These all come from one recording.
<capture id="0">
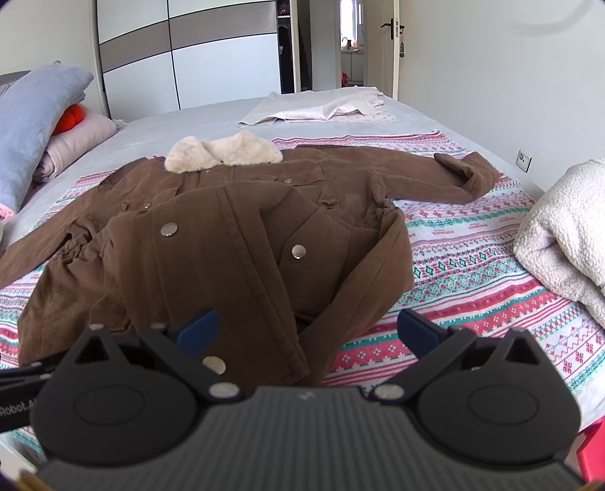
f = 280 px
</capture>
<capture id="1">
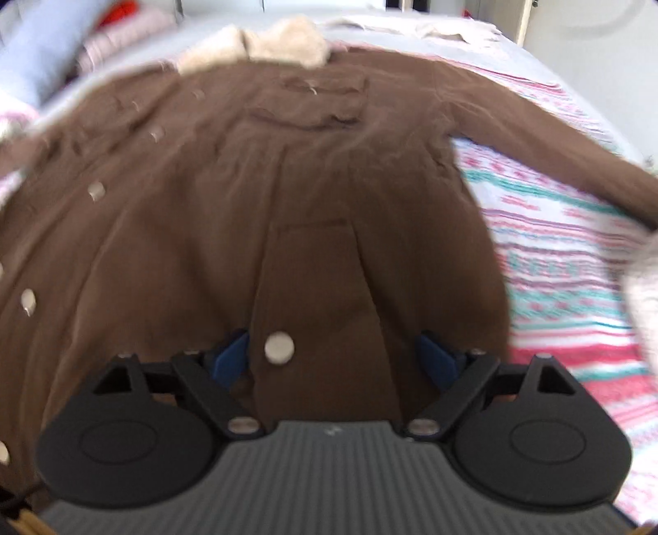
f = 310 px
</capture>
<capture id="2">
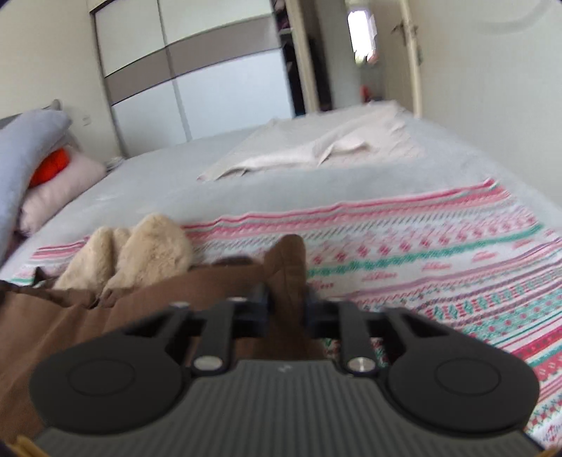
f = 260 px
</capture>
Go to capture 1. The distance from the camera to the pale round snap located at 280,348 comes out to 123mm.
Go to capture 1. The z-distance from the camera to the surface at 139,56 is 605mm.
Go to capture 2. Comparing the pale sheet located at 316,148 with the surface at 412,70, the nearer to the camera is the pale sheet located at 316,148.
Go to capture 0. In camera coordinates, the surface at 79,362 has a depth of 57mm.
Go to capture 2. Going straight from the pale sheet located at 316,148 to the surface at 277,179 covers 141mm.
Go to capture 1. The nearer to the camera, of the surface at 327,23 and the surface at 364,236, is the surface at 364,236.
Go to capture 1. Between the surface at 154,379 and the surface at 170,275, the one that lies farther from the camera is the surface at 170,275.
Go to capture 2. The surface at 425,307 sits 212mm from the camera.
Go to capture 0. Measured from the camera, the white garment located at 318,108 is 879mm away.
